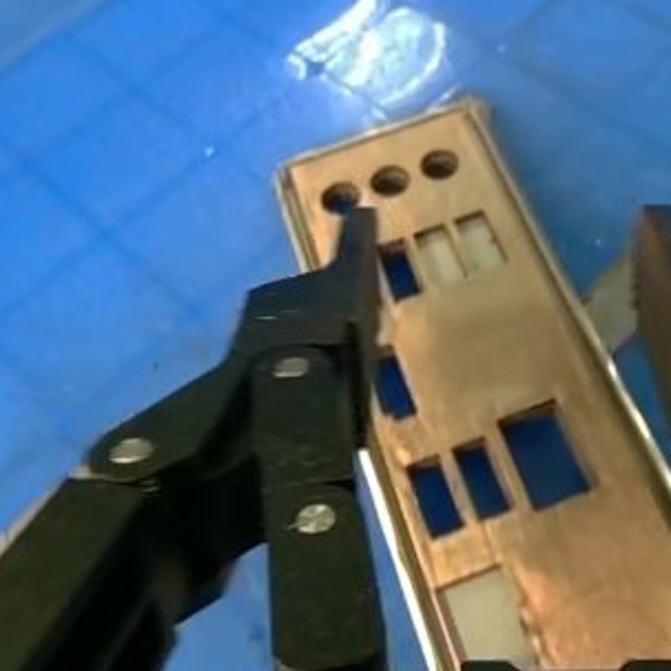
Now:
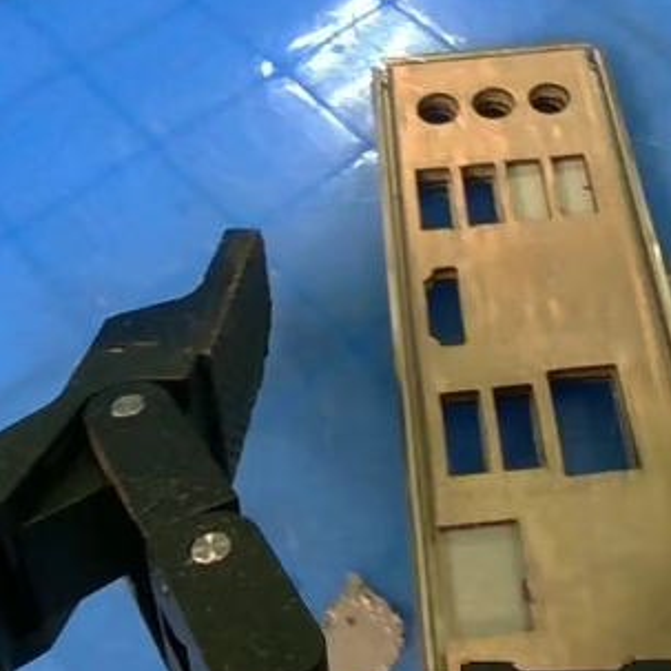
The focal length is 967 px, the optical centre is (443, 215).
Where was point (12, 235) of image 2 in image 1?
out of view
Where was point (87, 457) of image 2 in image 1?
on the gripper
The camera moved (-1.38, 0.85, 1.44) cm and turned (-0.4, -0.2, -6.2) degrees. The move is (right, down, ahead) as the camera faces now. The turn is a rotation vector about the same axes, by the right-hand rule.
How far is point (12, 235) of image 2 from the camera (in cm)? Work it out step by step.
Match in image 1: out of view, so can't triangulate
Depth: about 17.5 cm
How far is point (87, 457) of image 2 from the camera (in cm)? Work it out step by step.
Match in image 1: it moves with the camera, so can't triangulate
Depth: about 11.1 cm
